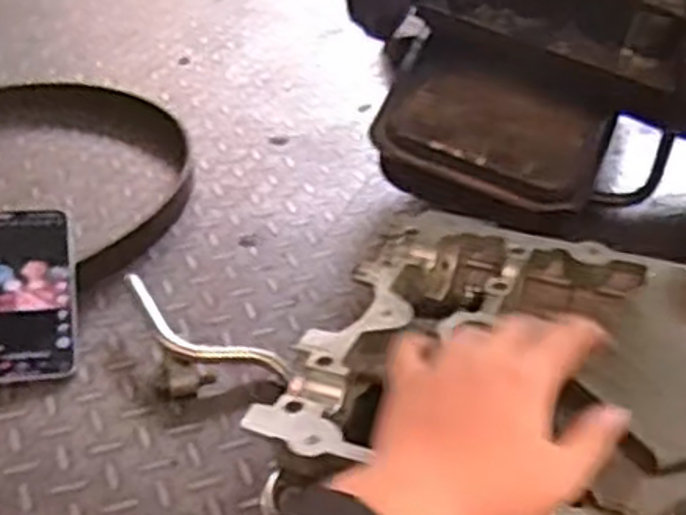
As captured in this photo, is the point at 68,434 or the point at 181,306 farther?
the point at 181,306

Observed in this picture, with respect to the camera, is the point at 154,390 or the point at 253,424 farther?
the point at 154,390

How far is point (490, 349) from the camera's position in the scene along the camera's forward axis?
0.46 m

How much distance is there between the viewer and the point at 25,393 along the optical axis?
68.6 centimetres

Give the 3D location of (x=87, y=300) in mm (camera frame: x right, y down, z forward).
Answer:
(-202, 34, 762)

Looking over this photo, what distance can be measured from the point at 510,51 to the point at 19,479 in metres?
0.56

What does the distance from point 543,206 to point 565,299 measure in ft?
0.68

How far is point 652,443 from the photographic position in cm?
46.2

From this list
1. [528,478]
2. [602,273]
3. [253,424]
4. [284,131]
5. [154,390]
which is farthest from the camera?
[284,131]

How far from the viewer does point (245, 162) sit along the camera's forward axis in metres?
0.94

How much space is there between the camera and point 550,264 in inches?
24.20

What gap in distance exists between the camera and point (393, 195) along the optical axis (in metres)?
0.90

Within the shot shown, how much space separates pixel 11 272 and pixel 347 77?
484mm

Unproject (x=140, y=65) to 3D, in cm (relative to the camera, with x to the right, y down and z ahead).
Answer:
(-22.8, -21.6, 108.5)

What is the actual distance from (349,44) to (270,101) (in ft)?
0.51

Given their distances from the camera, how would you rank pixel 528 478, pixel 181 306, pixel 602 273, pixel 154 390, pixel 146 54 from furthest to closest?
pixel 146 54 → pixel 181 306 → pixel 154 390 → pixel 602 273 → pixel 528 478

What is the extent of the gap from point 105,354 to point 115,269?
0.10m

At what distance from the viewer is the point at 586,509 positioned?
0.44m

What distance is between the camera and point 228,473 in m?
0.64

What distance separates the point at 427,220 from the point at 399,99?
23.6 cm

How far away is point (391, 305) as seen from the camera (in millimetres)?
571

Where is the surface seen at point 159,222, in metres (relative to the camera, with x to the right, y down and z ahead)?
(-0.163, -0.031, 0.855)

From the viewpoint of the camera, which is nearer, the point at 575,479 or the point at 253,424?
the point at 575,479
